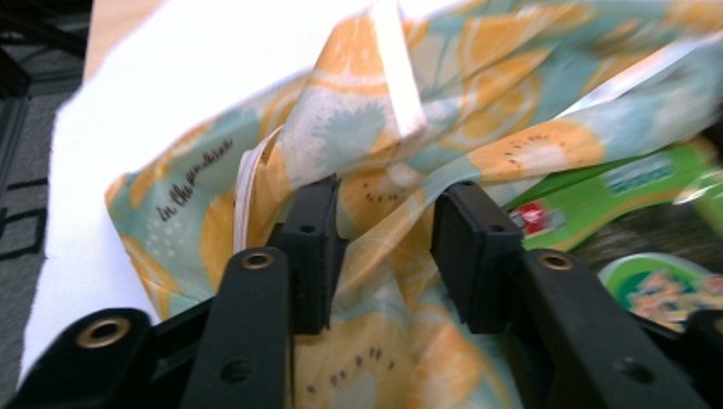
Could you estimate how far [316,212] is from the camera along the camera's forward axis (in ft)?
0.27

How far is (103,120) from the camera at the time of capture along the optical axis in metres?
0.18

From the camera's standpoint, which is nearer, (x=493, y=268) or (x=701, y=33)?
(x=493, y=268)

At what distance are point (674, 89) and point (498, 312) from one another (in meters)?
0.12

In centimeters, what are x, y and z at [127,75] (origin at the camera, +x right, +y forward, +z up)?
(-12.2, 19.2, 6.7)

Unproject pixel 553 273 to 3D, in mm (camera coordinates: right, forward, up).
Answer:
(37, 70, -13)

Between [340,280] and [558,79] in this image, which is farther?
[558,79]

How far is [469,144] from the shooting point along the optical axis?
0.404 feet

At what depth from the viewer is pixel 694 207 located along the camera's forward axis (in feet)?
0.44

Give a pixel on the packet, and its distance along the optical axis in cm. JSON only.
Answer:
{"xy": [597, 200], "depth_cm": 13.1}

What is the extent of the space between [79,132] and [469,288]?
0.19 m

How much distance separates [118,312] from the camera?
63 millimetres

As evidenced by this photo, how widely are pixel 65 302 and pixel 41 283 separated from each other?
1.3 cm

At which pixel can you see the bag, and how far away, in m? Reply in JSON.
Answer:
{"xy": [358, 128], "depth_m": 0.092}

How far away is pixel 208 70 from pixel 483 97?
0.14 metres

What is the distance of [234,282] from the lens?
0.07 m

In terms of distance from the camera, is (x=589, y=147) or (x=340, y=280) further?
(x=589, y=147)

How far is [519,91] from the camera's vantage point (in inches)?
4.96

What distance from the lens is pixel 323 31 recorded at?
207mm
